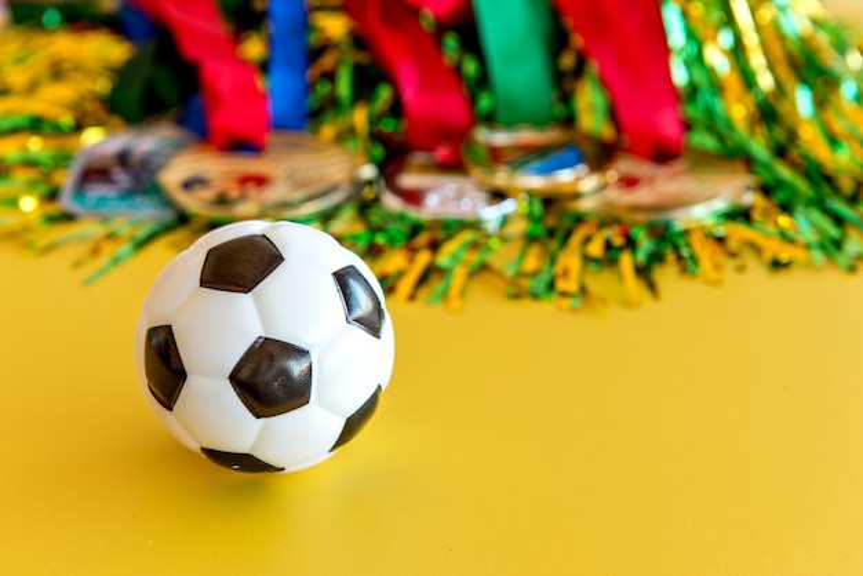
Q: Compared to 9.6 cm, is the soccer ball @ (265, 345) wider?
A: no
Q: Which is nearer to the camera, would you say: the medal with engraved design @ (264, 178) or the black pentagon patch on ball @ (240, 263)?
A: black pentagon patch on ball
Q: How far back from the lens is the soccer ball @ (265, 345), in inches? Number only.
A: 13.7
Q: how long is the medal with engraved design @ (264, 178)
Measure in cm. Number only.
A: 7.0
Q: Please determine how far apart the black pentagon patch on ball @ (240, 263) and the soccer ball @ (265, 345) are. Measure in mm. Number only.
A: 21
